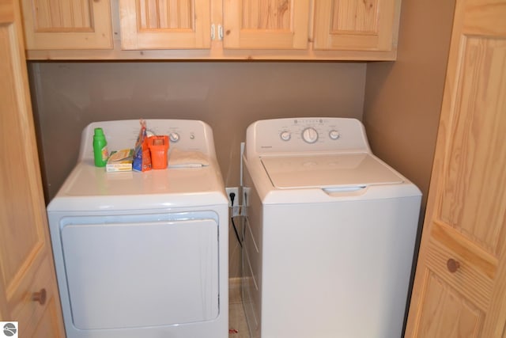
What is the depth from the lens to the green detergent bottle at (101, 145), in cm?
171.2
